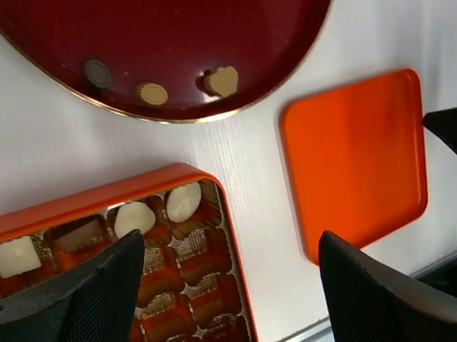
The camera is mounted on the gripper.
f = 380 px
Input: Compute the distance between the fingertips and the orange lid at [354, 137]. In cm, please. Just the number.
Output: 30.5
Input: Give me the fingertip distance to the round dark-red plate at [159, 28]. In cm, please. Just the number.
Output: 22.2
